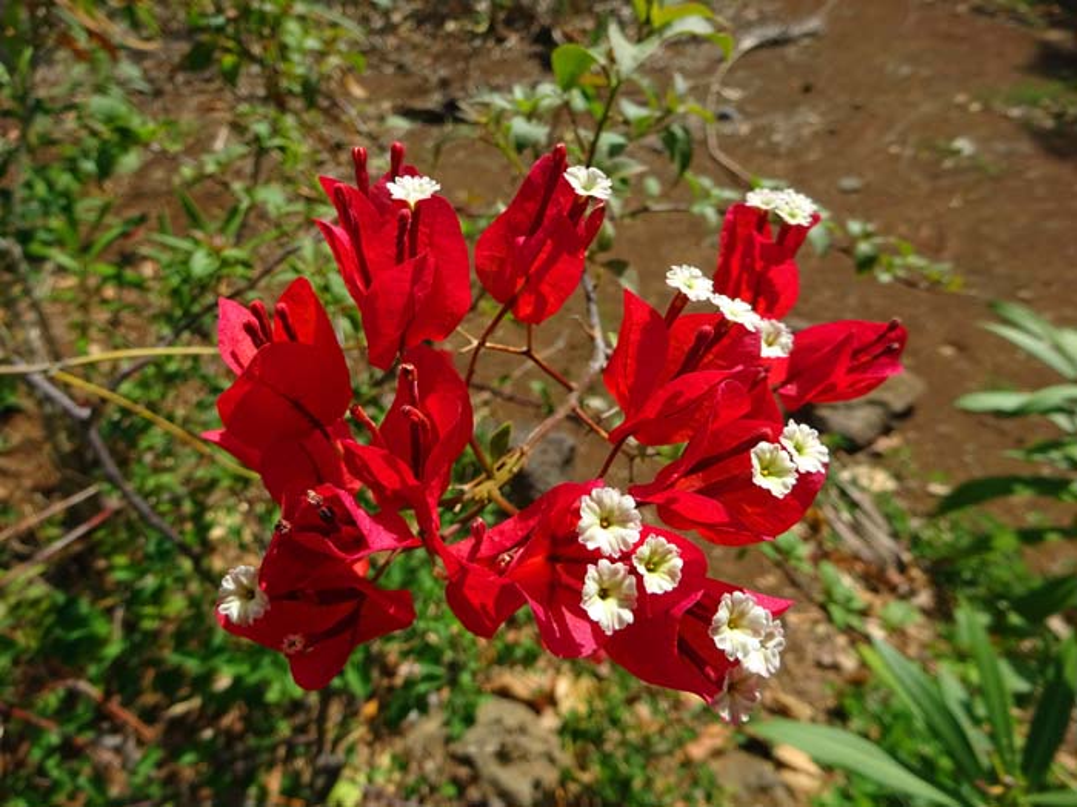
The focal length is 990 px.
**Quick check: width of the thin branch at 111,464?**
0.4 centimeters.

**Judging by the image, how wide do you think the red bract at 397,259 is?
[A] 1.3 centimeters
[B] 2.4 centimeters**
B

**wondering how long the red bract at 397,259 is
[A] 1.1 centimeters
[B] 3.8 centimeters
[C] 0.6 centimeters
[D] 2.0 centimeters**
B

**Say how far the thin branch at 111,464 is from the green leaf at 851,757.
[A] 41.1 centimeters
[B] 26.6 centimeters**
B

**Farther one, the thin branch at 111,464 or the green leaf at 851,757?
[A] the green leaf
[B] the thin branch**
A

